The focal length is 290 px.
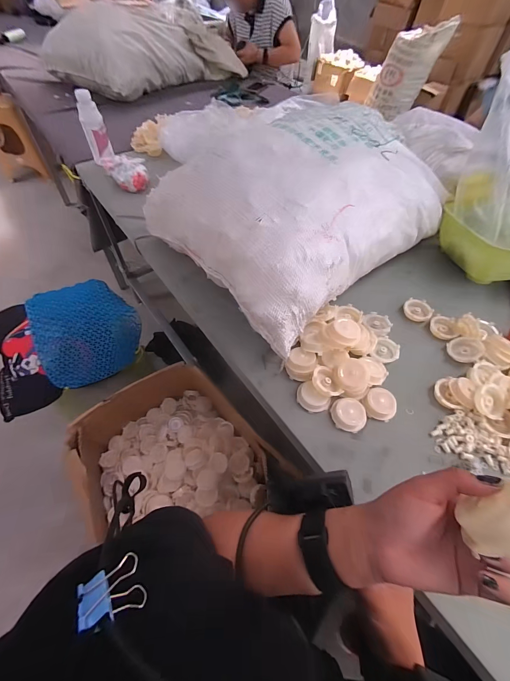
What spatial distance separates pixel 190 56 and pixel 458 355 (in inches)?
69.53

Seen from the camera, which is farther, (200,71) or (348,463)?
(200,71)

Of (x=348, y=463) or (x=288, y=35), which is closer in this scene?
(x=348, y=463)

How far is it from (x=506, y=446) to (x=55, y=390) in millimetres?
1023

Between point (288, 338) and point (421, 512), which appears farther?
point (288, 338)

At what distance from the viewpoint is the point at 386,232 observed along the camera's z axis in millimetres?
554

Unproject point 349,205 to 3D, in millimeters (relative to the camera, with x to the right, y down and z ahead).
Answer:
(163, -233, 496)

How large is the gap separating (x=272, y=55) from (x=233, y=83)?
0.261m

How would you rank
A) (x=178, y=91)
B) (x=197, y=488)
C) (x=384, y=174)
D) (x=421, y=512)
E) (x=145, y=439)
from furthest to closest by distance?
(x=178, y=91) > (x=145, y=439) > (x=197, y=488) > (x=384, y=174) > (x=421, y=512)

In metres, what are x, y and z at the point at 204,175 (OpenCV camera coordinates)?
(-0.092, -0.302, 0.525)

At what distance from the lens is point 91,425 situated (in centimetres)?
81.3

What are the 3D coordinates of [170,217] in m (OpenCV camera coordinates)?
(-0.178, -0.259, 0.602)

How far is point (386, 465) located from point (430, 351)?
0.900 ft

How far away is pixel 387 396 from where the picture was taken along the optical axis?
49.6 cm

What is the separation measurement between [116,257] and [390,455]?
53.32 inches

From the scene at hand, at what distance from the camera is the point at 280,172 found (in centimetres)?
48.1

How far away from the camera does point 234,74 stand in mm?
1567

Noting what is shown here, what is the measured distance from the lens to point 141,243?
2.481 feet

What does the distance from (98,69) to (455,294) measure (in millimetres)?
1587

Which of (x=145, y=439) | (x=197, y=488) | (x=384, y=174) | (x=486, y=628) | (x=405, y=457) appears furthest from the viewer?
(x=145, y=439)

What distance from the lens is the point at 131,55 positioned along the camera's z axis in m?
1.193

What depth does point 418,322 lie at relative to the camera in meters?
0.633

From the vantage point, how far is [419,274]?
73.6 centimetres
